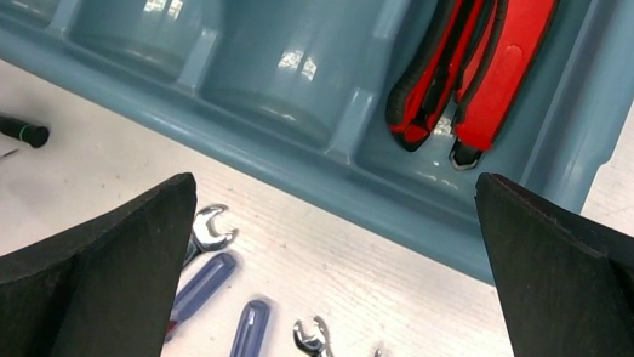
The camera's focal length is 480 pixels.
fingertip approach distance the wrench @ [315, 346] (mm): 22
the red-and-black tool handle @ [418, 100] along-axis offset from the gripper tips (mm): 136
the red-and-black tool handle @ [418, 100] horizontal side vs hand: right
